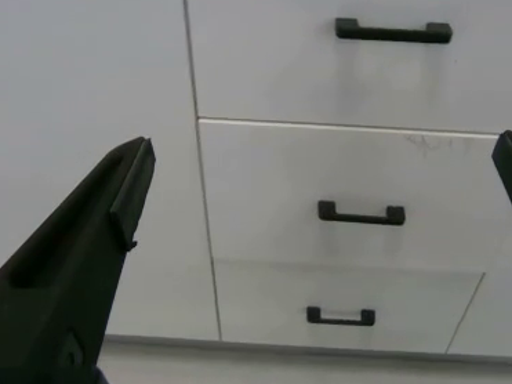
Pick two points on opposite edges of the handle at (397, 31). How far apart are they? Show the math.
Actual size: about 9.9 cm
Edges: (335, 28), (451, 34)
Apparent size = sqrt((451 - 335)^2 + (34 - 28)^2) = 116 px
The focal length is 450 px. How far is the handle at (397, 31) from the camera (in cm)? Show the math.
Distance from the camera = focal length * actual size / apparent size = 450 * 9.9 / 116 = 38.4 cm
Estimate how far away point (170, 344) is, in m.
0.771
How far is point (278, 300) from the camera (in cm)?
63.2
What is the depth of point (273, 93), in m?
0.434
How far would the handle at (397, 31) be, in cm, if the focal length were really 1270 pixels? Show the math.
Distance from the camera = focal length * actual size / apparent size = 1270 * 9.9 / 116 = 108.4 cm
